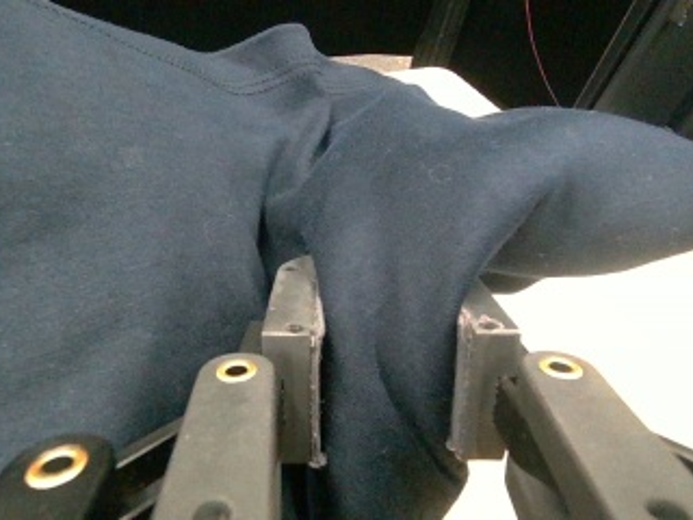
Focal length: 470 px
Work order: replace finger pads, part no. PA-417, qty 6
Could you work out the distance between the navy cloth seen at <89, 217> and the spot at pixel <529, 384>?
3.2 inches.

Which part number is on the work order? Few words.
Part no. PA-417

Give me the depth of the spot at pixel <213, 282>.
4.0 inches.

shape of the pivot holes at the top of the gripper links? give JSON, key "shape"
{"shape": "round"}

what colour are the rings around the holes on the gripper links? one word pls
Gold

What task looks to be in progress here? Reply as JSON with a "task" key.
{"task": "gripping or handling a piece of fabric"}

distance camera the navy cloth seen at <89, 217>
3.5 inches.

